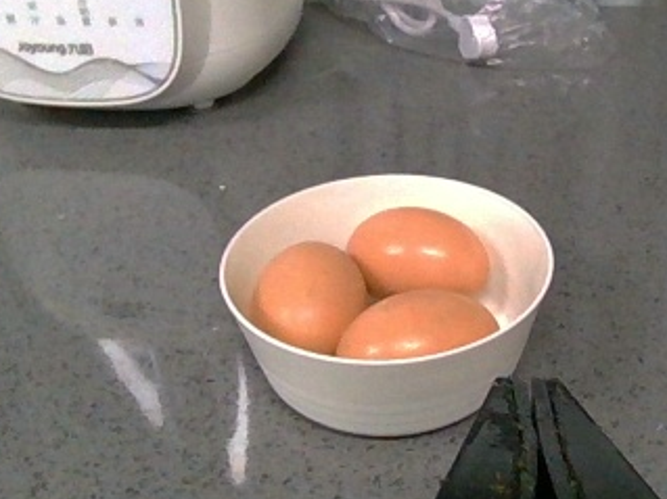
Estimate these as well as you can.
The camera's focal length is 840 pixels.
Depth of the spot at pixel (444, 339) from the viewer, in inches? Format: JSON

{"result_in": 11}

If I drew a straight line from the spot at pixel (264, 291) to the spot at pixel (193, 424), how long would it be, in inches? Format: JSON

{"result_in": 2}

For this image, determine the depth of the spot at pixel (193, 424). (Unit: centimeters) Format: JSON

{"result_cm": 31}

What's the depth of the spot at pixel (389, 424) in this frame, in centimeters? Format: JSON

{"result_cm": 28}

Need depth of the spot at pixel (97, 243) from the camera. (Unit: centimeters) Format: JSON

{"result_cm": 42}

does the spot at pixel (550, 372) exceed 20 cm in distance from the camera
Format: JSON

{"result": true}

